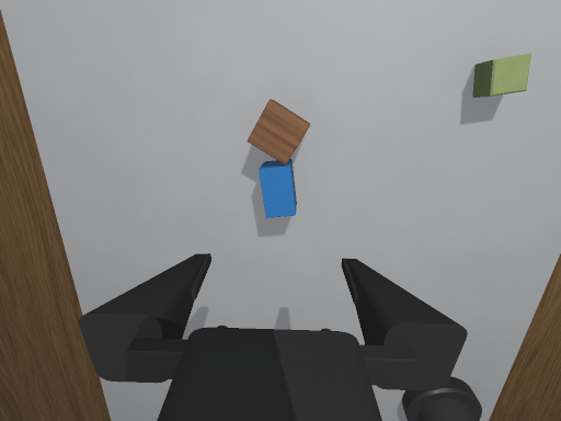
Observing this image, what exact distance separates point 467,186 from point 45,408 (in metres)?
2.349

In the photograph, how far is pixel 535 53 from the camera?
0.738 feet

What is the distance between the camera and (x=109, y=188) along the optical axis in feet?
0.971

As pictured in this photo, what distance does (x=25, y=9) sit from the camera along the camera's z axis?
0.244 metres

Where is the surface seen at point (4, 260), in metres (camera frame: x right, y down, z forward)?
(-1.252, 0.227, 1.253)

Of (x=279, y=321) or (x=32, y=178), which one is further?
(x=32, y=178)

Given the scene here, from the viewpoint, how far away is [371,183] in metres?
0.272

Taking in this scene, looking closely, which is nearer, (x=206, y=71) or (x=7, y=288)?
(x=206, y=71)

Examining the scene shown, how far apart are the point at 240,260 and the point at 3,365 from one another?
2.038 meters

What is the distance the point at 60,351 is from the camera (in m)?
1.427

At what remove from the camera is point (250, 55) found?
0.242 m

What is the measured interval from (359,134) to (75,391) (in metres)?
2.059

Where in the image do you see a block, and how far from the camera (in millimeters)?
(278, 189), 243 millimeters

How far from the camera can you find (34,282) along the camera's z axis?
1284 millimetres

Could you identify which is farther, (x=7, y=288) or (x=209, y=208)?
(x=7, y=288)

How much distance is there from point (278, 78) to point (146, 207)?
193 mm

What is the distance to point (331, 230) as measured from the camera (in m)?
0.293

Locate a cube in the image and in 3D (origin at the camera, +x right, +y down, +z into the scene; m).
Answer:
[278,132], at (-0.001, -0.064, 0.225)

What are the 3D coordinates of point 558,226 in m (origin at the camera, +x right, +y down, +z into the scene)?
(0.274, 0.016, 0.272)
